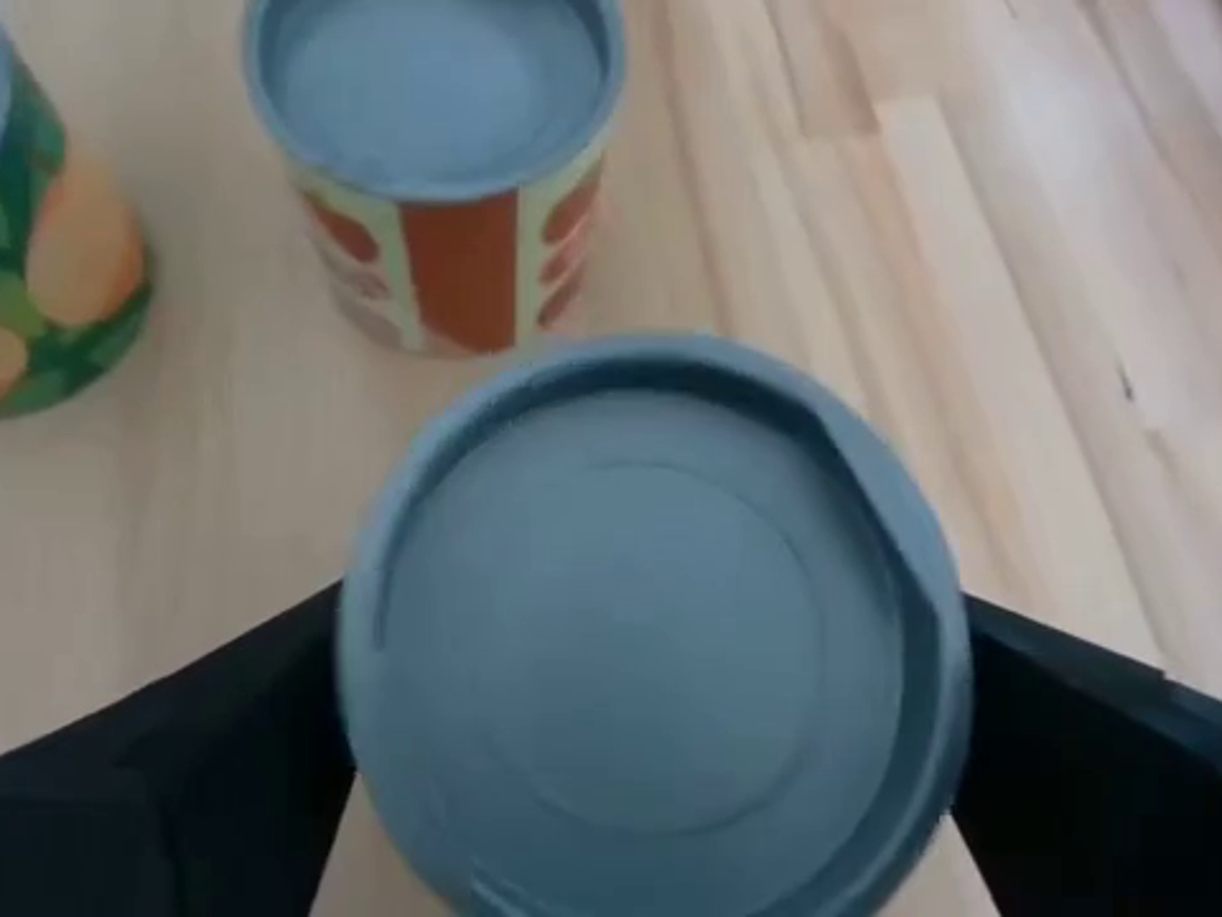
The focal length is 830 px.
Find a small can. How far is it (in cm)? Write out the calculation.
Location: (434, 100)
Edge pixels: (294, 177), (599, 177)
Size in the image = 599 - 294 = 305 px
True size ≈ 5.3 cm
Depth = focal length · true size / size in the image = 830 · 5.3 / 305 = 14.4 cm
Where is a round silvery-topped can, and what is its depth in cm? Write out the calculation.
Location: (655, 638)
Edge pixels: (342, 626), (963, 626)
Size in the image = 963 - 342 = 621 px
True size ≈ 6.2 cm
Depth = focal length · true size / size in the image = 830 · 6.2 / 621 = 8.3 cm
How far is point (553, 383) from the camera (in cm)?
8.9
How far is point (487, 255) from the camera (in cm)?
15.1
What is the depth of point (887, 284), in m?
0.249
